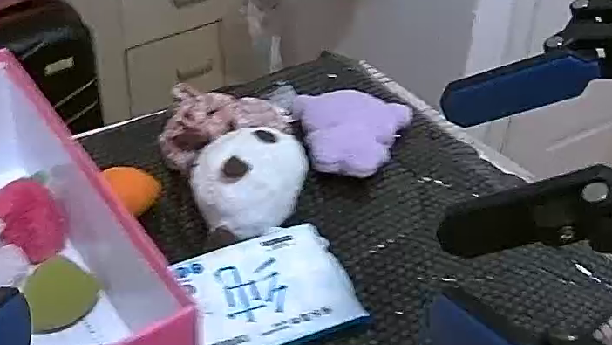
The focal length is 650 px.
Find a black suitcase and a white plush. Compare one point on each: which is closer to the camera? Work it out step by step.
Black suitcase: at (43, 31), depth ≈ 104.2 cm
White plush: at (247, 176), depth ≈ 42.9 cm
Compare the depths: 42.9 < 104.2
Closer: white plush
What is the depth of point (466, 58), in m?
1.008
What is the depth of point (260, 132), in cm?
44.8
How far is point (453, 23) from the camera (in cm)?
100.9
